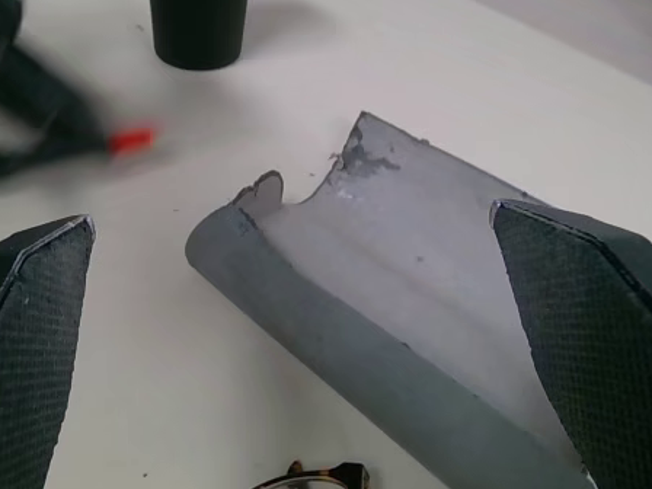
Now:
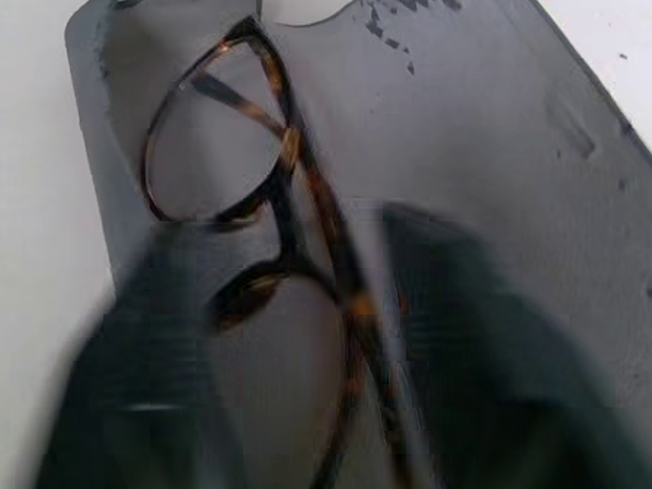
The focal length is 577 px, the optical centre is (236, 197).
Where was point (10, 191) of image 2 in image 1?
out of view
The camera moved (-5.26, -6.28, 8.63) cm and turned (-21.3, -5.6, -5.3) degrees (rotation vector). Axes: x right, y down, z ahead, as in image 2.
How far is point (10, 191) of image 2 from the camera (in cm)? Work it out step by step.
Match in image 1: out of view, so can't triangulate
Depth by eye ≈ 14.5 cm
